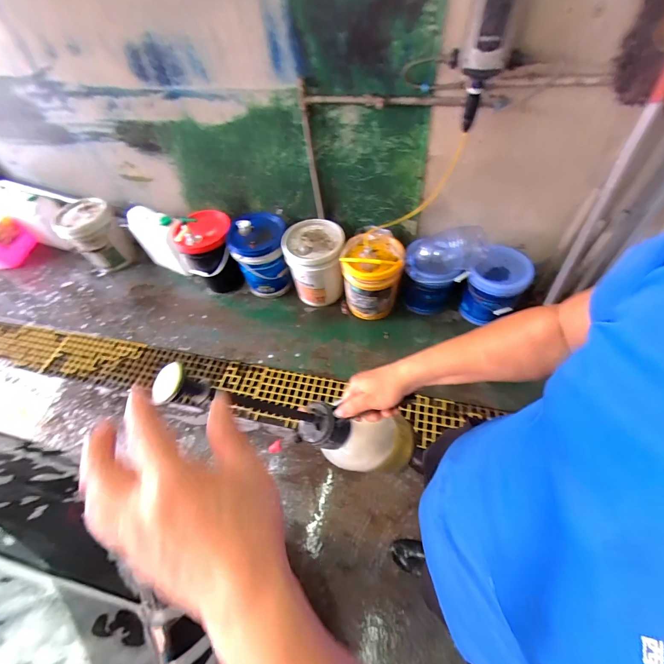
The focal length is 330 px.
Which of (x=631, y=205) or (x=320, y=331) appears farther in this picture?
(x=320, y=331)

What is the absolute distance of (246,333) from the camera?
1.850 meters

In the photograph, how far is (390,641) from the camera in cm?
108.4

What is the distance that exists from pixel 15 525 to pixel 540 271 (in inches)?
82.24

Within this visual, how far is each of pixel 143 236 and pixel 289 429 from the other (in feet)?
4.603

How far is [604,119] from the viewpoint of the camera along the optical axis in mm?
1271

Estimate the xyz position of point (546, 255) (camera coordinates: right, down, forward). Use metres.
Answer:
(1.088, -0.388, 1.673)

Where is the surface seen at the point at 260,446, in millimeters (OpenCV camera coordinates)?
(-326, 517, 1500)

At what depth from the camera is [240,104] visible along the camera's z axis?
4.327 feet

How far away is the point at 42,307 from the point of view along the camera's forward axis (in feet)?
6.674

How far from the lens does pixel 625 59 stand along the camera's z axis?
1051 millimetres

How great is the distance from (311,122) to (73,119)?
1.134 m

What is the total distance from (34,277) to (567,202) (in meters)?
3.080

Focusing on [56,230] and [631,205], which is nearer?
[631,205]

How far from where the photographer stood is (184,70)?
1.246 metres

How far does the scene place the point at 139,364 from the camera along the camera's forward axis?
1.772 m

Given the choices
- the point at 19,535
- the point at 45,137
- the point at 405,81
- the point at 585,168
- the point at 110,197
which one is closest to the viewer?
the point at 19,535

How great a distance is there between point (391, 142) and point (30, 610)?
1690mm

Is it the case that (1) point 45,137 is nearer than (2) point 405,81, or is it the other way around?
(2) point 405,81

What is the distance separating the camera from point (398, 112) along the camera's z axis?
1.346 metres

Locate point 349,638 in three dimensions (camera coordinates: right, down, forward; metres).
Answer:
(0.056, 1.000, 1.086)

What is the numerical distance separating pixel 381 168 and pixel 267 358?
1.094 m

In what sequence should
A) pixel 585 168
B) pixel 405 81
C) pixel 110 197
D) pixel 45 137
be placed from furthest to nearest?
1. pixel 110 197
2. pixel 45 137
3. pixel 585 168
4. pixel 405 81
